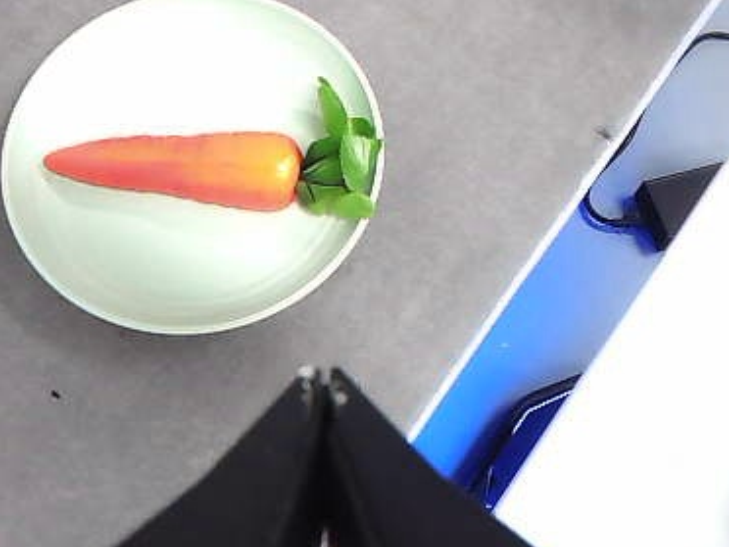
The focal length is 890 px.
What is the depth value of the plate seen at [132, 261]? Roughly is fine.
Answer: Approximately 47 cm.
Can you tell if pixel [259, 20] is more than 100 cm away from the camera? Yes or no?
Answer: no
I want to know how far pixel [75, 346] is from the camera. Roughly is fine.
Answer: Approximately 45 cm.
